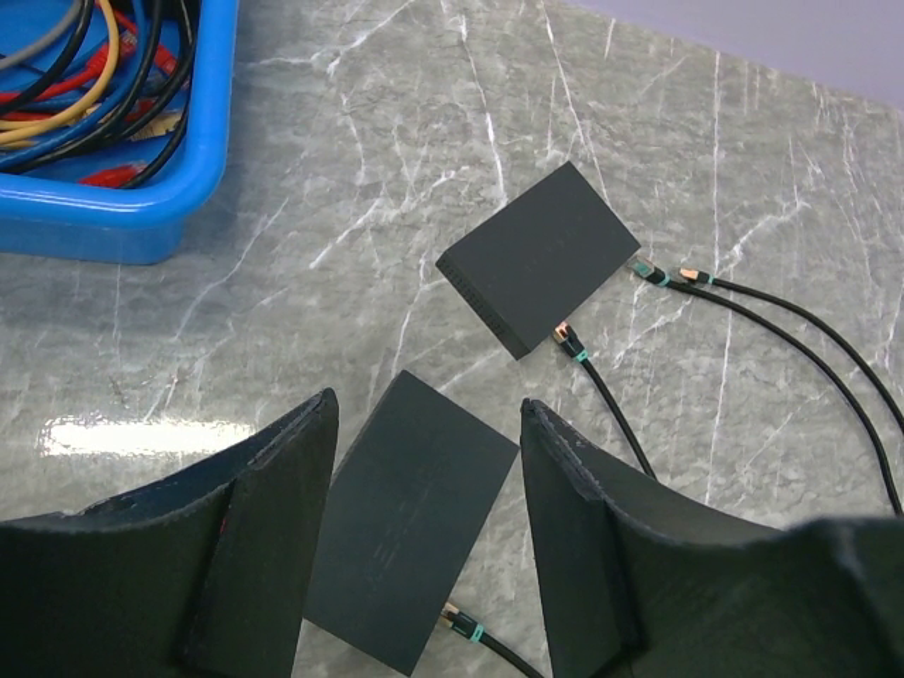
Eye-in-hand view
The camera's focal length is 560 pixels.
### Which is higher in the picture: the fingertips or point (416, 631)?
the fingertips

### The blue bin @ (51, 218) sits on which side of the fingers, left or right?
left

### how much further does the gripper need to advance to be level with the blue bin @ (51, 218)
~11.0 centimeters

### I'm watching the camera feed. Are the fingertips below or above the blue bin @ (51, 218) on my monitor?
below

